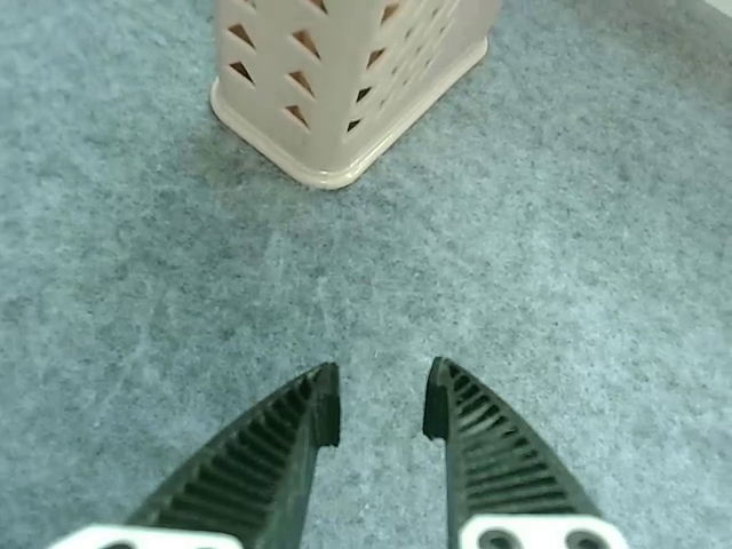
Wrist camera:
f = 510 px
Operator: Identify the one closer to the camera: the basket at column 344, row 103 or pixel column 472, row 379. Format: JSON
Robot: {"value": "pixel column 472, row 379"}
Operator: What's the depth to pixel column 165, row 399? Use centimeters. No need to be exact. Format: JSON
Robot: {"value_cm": 16}
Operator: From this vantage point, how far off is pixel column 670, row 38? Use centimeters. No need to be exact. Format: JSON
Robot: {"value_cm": 32}
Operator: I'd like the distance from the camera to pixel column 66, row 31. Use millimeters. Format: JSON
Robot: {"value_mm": 212}
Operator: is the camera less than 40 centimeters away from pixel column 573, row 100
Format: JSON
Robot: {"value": true}
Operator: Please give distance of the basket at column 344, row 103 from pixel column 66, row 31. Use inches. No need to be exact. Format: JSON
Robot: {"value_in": 5}
